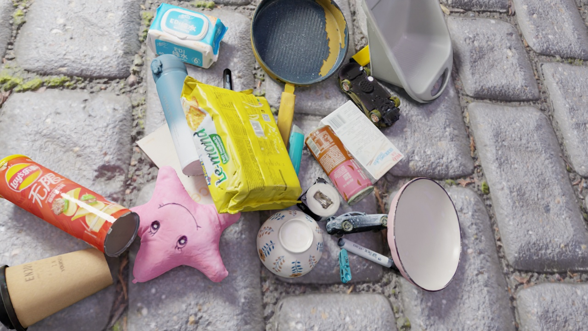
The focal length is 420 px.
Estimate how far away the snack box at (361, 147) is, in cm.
81.4
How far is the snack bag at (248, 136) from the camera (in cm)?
69.1
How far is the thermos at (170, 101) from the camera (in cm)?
72.7
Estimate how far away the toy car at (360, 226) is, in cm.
73.1
